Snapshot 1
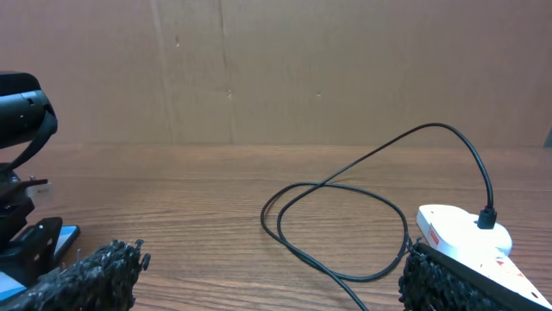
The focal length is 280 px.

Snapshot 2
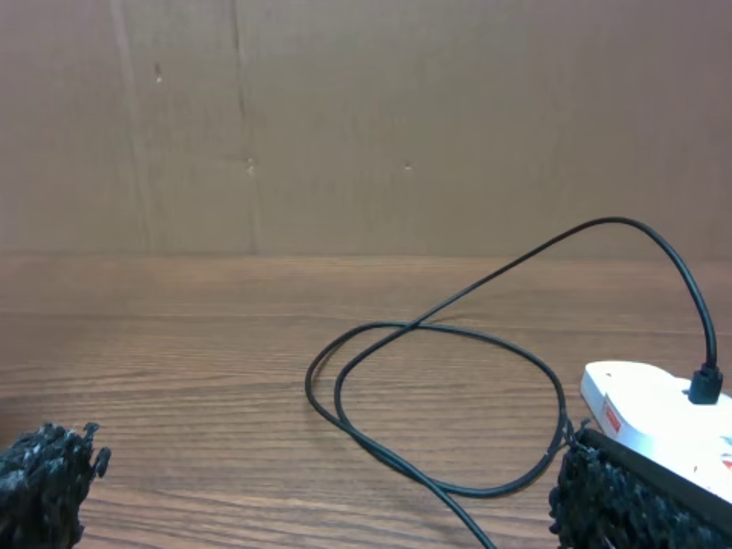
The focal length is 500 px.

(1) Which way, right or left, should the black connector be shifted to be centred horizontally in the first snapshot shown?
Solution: Left
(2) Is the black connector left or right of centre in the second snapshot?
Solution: Right
